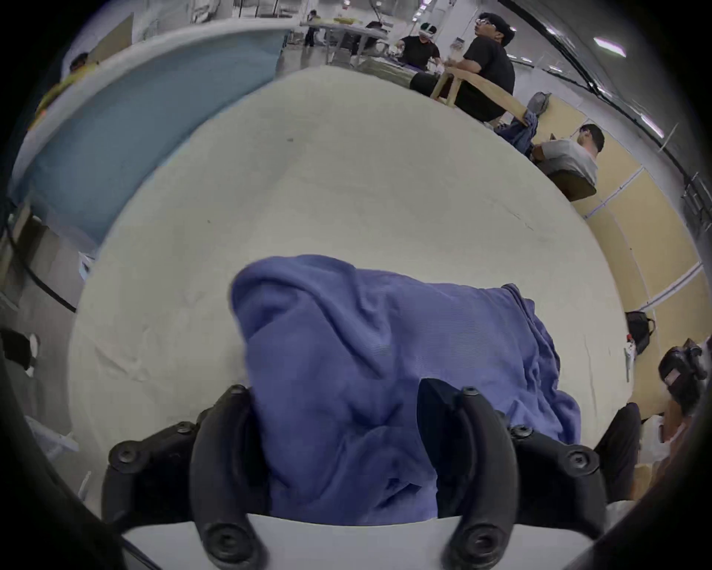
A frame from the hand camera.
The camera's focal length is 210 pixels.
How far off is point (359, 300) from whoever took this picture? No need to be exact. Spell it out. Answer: eleven centimetres
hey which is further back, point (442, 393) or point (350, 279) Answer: point (350, 279)
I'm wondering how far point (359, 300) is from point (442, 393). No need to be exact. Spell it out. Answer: seven centimetres
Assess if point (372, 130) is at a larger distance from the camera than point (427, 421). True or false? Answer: true
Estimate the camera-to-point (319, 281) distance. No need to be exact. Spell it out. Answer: eleven centimetres
